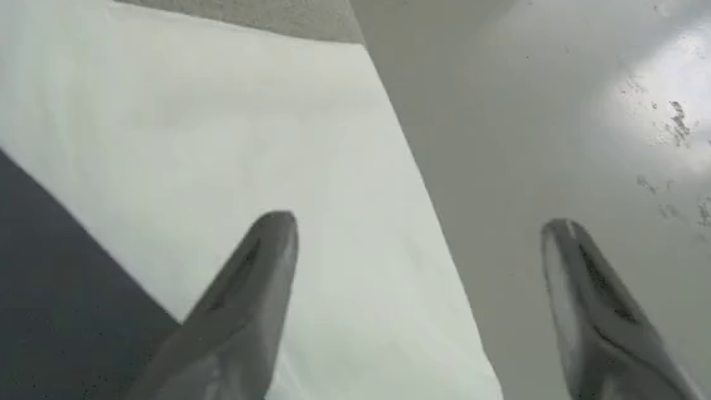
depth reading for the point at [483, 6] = 1.05m
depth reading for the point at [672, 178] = 1.05m
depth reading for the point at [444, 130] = 0.88m
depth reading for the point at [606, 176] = 0.98m
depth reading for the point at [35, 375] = 0.16m
